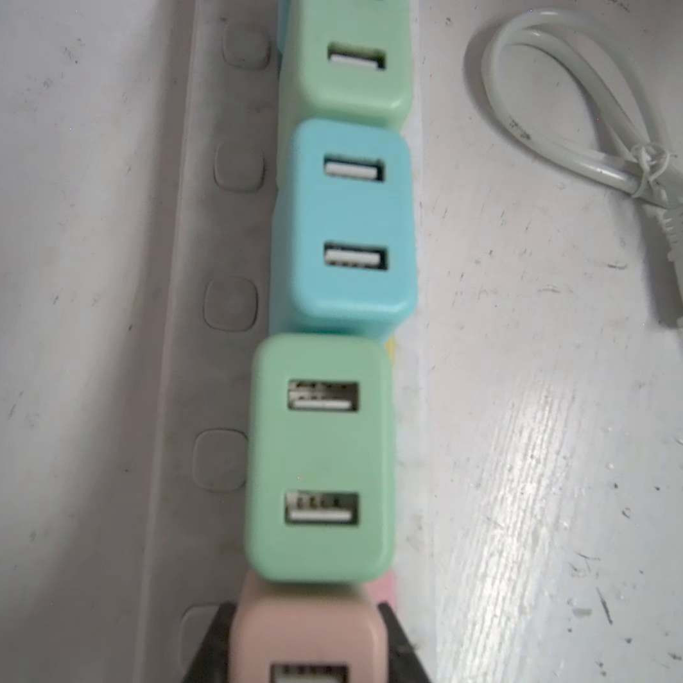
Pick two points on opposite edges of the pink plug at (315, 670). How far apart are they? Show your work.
Actual span ≈ 2.5 cm
Endpoints: (229, 670), (387, 670)
Span in pixels = 387 - 229 = 158 px
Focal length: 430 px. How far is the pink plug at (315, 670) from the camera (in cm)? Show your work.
Distance from the camera = focal length * actual span / span in pixels = 430 * 2.5 / 158 = 6.8 cm
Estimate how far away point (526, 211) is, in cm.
17.6
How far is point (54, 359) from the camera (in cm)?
14.8
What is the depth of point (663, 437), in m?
0.163
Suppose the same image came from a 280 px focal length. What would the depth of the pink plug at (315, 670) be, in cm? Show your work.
Distance from the camera = focal length * actual span / span in pixels = 280 * 2.5 / 158 = 4.4 cm
